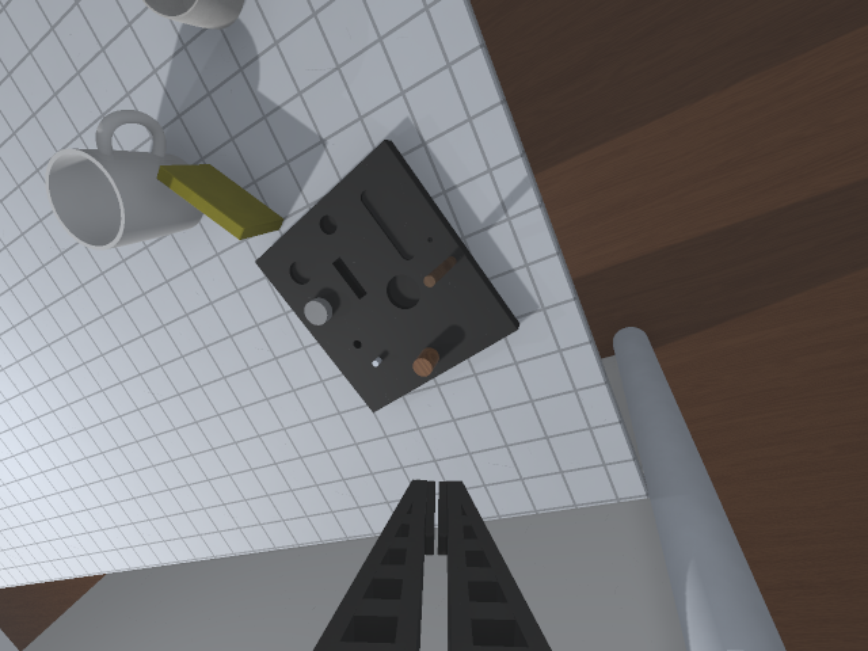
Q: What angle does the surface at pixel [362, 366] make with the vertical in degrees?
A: 90 deg
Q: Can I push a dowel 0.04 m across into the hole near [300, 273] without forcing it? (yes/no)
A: no
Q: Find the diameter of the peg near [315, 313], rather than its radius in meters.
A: 0.02 m
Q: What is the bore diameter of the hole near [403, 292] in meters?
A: 0.03 m
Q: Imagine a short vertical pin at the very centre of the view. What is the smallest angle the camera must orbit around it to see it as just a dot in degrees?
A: 26 deg
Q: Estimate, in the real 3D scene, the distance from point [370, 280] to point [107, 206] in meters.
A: 0.25 m
